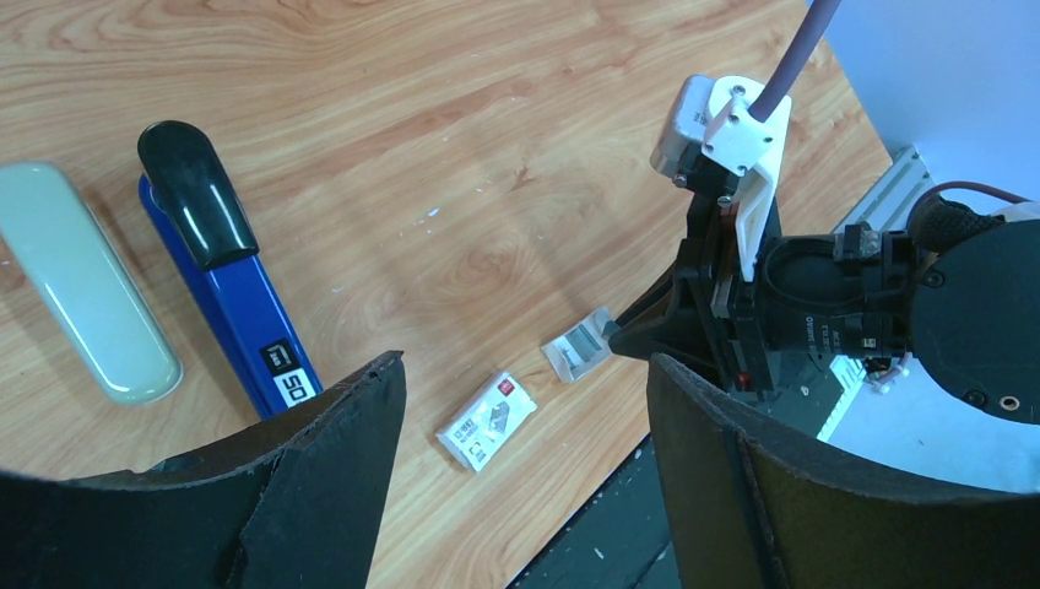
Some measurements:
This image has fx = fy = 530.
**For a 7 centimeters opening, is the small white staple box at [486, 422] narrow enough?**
Yes

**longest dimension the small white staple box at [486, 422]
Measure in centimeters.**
6 centimeters

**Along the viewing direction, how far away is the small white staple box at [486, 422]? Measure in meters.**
0.31 meters

